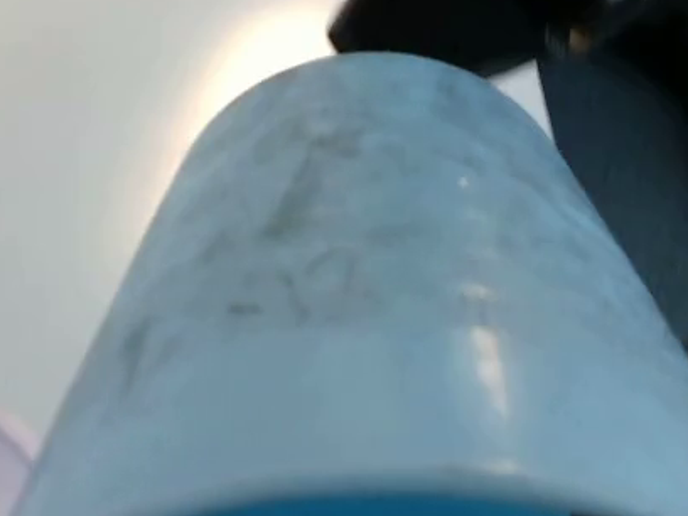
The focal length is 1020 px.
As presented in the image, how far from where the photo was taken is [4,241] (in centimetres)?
43.6

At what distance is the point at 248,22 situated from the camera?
0.68m

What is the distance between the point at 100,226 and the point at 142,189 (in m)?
0.04

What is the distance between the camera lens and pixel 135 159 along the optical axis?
1.710 feet

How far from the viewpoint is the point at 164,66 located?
59.4 cm

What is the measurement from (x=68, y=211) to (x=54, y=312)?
64mm

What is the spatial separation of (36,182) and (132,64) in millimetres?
134

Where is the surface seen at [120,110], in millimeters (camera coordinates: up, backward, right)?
(79, -542, -120)

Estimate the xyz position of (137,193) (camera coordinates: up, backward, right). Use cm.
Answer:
(3.2, -50.3, -10.3)

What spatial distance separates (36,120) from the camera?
0.50 m

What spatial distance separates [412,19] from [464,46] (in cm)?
1.5

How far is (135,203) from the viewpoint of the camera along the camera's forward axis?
497mm

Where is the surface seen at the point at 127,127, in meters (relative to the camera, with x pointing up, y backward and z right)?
(0.069, -0.535, -0.115)

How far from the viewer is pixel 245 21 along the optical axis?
0.68 meters

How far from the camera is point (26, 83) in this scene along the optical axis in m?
0.52

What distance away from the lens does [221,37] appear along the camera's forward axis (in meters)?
0.65
